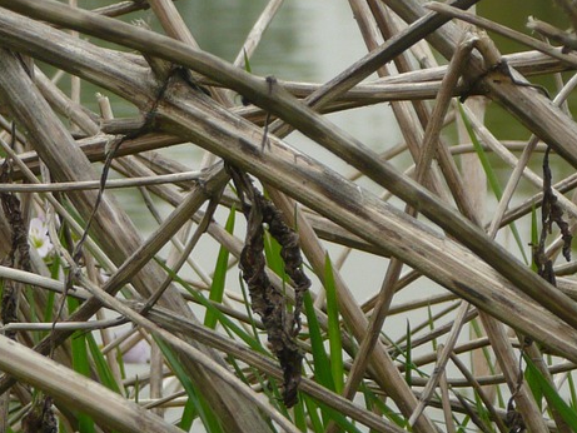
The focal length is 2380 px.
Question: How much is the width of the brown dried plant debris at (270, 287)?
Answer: Approximately 3.0 cm

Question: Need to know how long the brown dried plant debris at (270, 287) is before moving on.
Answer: Approximately 11.0 cm

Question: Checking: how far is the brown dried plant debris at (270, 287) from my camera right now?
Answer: Approximately 109.2 cm

